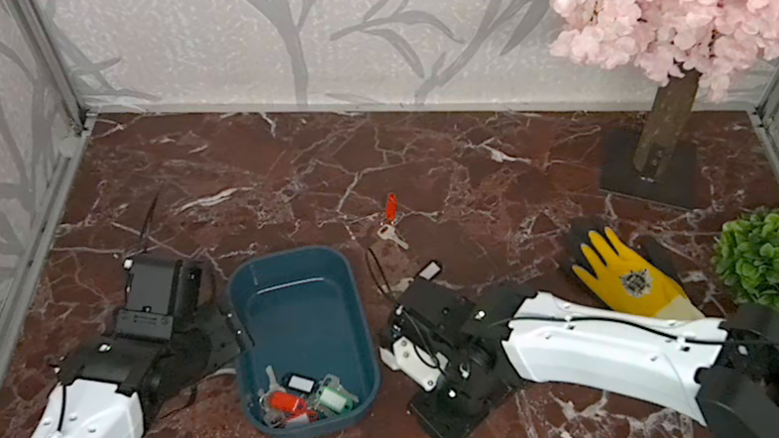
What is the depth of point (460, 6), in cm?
112.3
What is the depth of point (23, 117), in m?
1.125
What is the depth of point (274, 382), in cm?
92.0
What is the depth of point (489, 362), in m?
0.642
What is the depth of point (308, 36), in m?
1.166
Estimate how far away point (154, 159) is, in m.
1.171
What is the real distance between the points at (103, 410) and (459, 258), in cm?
59.7
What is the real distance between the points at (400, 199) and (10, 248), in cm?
59.0
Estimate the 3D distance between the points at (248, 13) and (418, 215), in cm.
40.8
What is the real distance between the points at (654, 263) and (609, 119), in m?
0.307
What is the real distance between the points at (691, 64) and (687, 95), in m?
0.109
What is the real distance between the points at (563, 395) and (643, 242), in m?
0.273
